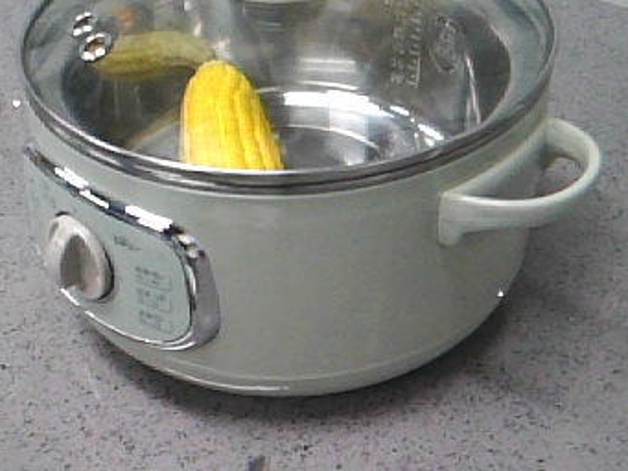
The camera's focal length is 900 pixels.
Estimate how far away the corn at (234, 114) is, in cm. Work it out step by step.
Physical size ~ 4.3 cm
Edges: (181, 114), (266, 114)
Apparent size = 266 - 181 = 85 px
Depth = focal length * physical size / apparent size = 900 * 4.3 / 85 = 45.5 cm
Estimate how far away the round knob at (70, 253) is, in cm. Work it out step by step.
Physical size ~ 3.7 cm
Edges: (49, 232), (109, 292)
Apparent size = sqrt((109 - 49)**2 + (292 - 232)**2) = 85 px
Depth = focal length * physical size / apparent size = 900 * 3.7 / 85 = 39.2 cm
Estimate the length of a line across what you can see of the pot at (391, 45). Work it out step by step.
Physical size ~ 23.6 cm
Edges: (36, 238), (553, 54)
Apparent size = sqrt((553 - 36)**2 + (238 - 54)**2) = 549 px
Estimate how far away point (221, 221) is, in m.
0.344
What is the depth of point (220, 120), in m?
0.446
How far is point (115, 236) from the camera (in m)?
0.368
